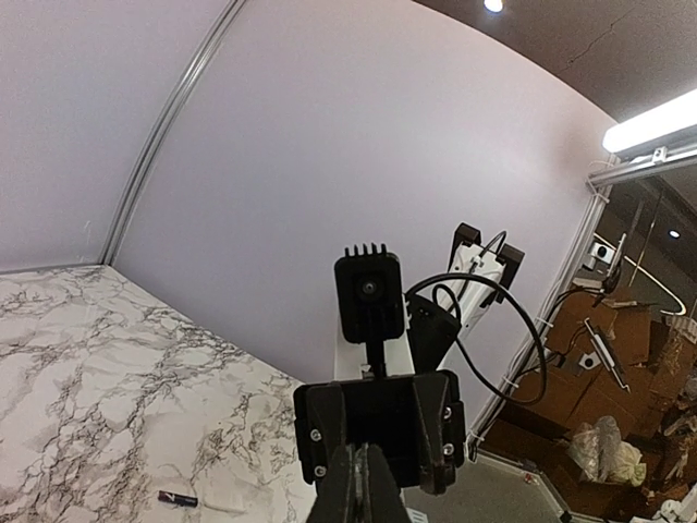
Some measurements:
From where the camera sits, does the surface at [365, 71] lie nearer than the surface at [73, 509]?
no
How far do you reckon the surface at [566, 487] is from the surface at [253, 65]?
Approximately 2299 mm.
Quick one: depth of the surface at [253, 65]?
The depth is 781 mm.
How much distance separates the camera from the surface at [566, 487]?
About 1526 mm.
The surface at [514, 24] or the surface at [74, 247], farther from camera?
Looks like the surface at [514, 24].
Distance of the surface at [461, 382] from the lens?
That's 793 mm.
